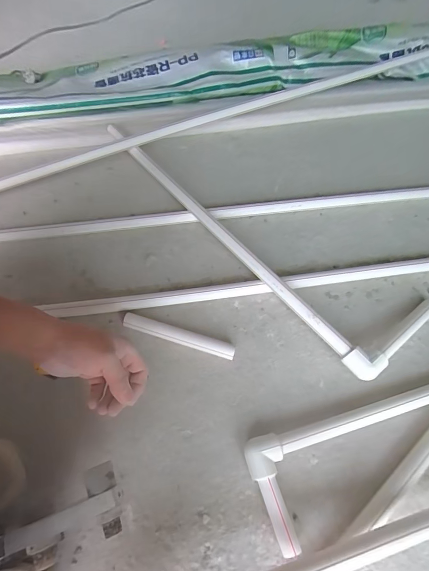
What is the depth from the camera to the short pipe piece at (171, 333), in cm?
55.2
